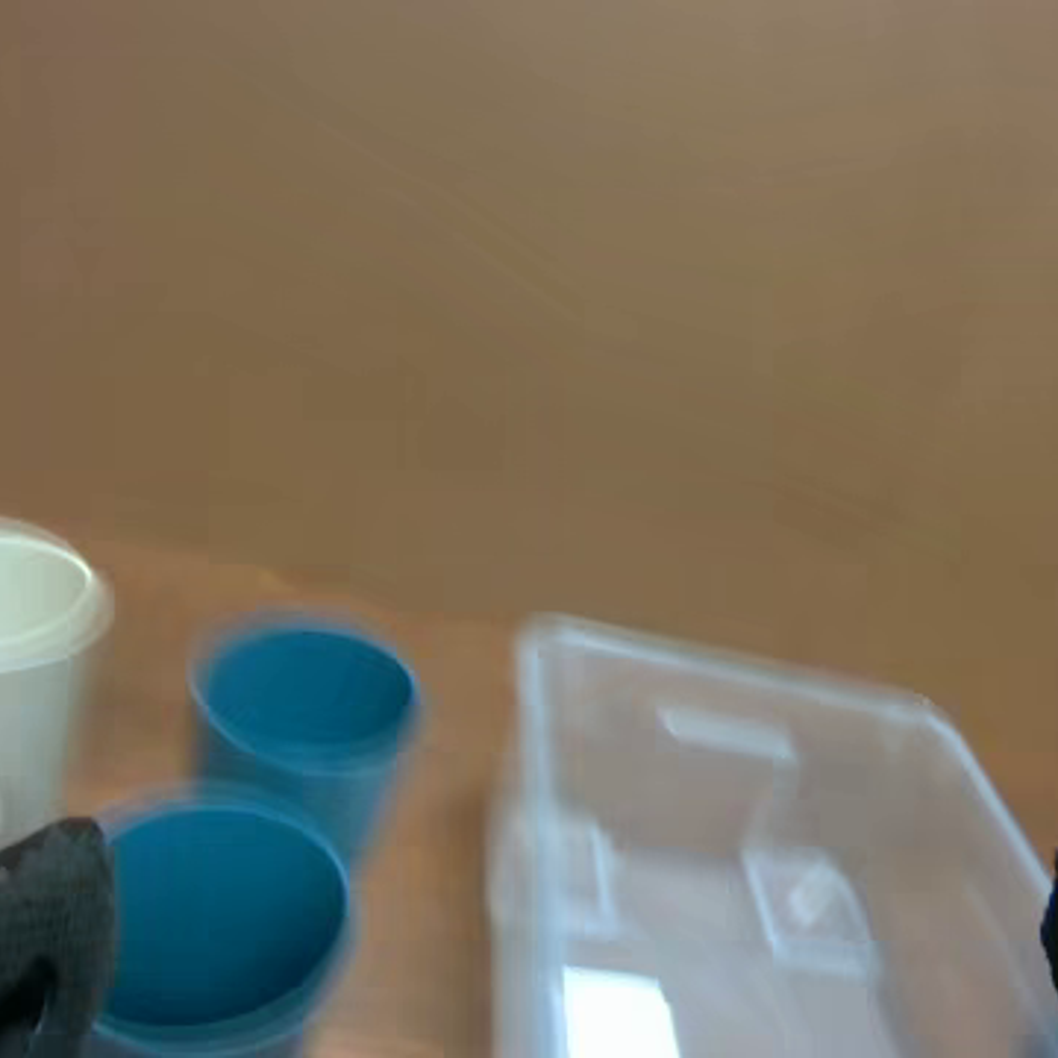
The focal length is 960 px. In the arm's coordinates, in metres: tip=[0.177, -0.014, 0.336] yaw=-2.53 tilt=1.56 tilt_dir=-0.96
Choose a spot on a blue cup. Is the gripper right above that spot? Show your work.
Blue cup: at (307, 695)
Spot straight below the gripper: below the picture
Offset right in the picture ≈ -0.057 m
Offset up in the picture ≈ 0.282 m
Picture right, in the arm's axes = (cos(yaw), sin(yaw)) = (cos(-2.53), sin(-2.53)) = (-0.819, -0.574)
Picture up, in the arm's axes = (-sin(yaw), cos(yaw)) = (0.574, -0.819)
Move = offset right * picture right + offset up * picture up = -0.057 * (-0.819, -0.574) + 0.282 * (0.574, -0.819) = (0.209, -0.198) m
Goal = tip + move = (0.177, -0.014) + (0.209, -0.198) = (0.386, -0.212) m
Distance to move = sqrt(0.209^2 + (-0.198)^2) = 0.288 m
Lined up (within 0.02 m)? 0.288 >= 0.02, so no
